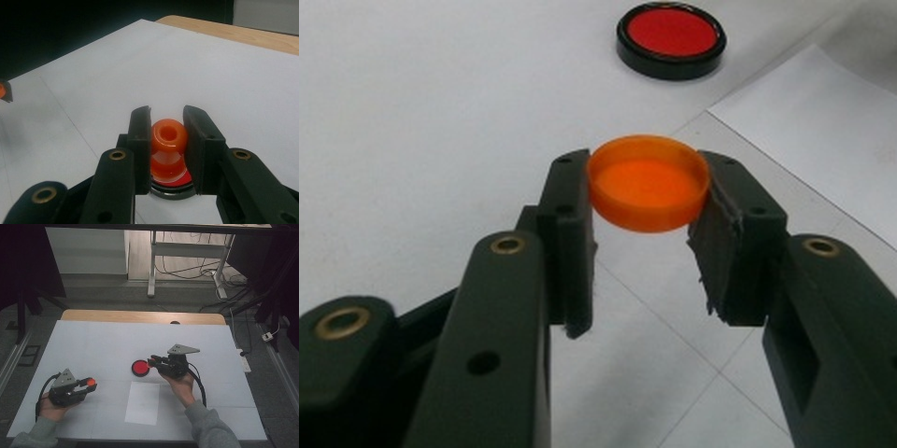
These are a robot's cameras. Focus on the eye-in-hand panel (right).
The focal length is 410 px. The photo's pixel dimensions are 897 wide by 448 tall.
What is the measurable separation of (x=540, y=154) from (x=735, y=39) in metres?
0.164

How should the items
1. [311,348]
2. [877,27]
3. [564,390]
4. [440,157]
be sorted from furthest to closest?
[877,27] → [440,157] → [564,390] → [311,348]

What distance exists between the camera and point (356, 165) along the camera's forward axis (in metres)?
0.199

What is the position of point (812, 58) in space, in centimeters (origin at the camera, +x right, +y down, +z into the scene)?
(14.1, -10.9, 26.0)

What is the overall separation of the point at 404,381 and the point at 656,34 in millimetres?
243

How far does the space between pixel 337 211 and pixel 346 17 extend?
165mm

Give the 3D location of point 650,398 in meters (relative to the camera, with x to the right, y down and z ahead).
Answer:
(0.019, 0.061, 0.141)

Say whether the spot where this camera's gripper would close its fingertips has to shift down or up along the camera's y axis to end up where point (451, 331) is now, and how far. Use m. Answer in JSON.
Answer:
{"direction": "down", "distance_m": 0.020}

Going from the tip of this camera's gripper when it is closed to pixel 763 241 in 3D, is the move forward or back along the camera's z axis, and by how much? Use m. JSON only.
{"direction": "back", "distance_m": 0.025}

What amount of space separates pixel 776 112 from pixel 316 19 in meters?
0.297

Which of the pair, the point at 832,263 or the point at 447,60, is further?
the point at 447,60

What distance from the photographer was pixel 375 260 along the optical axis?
0.170 meters

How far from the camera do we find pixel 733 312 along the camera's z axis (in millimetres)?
90

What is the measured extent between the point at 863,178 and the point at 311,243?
0.261 metres

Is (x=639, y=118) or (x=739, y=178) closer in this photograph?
(x=739, y=178)

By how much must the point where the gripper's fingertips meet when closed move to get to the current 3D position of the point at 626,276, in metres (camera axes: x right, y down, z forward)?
(0.003, 0.027, 0.061)

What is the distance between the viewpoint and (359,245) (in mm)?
175

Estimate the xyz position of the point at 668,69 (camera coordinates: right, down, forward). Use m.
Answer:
(0.041, -0.091, 0.237)

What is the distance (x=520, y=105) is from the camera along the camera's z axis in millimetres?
227

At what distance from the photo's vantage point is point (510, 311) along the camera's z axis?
0.063 meters

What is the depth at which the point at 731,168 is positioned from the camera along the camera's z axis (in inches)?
4.09

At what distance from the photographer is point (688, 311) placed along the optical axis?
160 millimetres

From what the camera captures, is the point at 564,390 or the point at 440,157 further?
the point at 440,157

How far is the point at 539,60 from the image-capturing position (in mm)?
251

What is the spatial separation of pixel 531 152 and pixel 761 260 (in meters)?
0.147

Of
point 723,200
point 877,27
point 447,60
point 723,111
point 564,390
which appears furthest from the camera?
point 877,27

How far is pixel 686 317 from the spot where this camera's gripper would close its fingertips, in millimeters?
71
